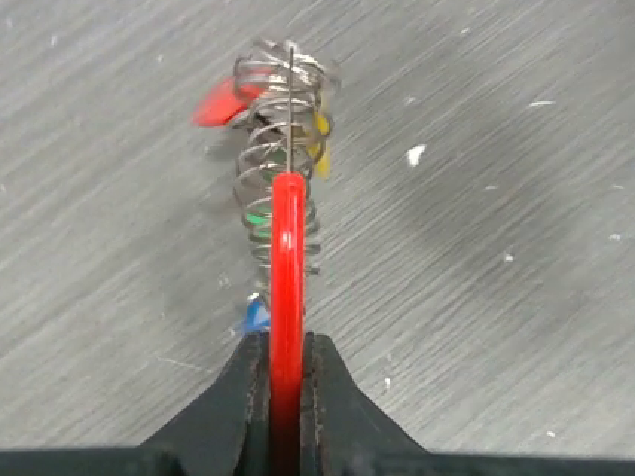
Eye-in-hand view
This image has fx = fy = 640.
Query: Give me the range from the camera to pixel (283, 9).
A) 57 centimeters B) 32 centimeters C) 100 centimeters
Result: B)
Query: Estimate the camera's range to pixel (369, 258).
A) 29 centimeters B) 175 centimeters C) 53 centimeters D) 96 centimeters
Result: A)
Query: i need the depth for pixel (30, 118)
A) 66 centimeters B) 31 centimeters
Result: B)
Query: Is pixel (201, 15) nearer than 55 centimeters to the camera or not?
A) Yes B) No
Result: A)
Query: What depth would a depth sensor at the camera report for pixel (131, 347)?
A) 28 centimeters B) 19 centimeters
Result: A)
Query: depth of pixel (158, 95)
A) 15 centimeters B) 31 centimeters
Result: B)
